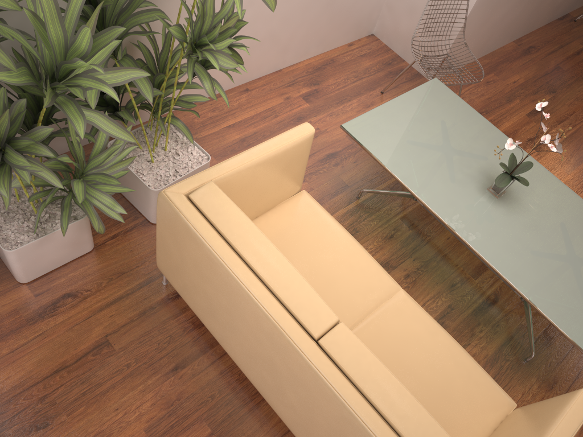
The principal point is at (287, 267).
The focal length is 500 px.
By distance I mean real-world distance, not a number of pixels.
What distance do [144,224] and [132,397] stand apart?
1.01 metres

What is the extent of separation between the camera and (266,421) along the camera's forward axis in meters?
2.46

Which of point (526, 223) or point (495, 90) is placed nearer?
point (526, 223)

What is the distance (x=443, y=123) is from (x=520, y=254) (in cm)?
97

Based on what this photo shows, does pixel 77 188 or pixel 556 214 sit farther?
pixel 556 214

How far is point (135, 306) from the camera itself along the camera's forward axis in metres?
2.63

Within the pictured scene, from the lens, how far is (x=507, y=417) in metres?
2.30

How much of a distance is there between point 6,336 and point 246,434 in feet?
4.08

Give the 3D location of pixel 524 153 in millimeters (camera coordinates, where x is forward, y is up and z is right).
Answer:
(3114, 703, 1464)

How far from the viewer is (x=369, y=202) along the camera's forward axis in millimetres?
3385

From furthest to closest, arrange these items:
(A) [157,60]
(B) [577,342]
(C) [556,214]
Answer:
(C) [556,214]
(A) [157,60]
(B) [577,342]

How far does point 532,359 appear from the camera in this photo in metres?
3.00

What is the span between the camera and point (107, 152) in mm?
2180

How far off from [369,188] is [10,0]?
246 cm

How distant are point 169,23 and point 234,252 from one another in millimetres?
1662

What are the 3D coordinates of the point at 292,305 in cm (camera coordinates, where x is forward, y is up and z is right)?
(189, -15, 2)

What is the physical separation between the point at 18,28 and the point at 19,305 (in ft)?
4.29

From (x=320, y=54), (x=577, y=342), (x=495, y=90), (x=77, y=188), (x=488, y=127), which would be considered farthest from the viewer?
(x=495, y=90)

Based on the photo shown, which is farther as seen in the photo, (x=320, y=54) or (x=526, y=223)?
(x=320, y=54)

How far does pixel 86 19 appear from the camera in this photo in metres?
1.94

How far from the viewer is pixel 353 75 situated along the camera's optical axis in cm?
408

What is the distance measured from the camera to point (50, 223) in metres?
2.44

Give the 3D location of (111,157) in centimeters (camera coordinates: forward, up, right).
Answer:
(225, 49, -79)
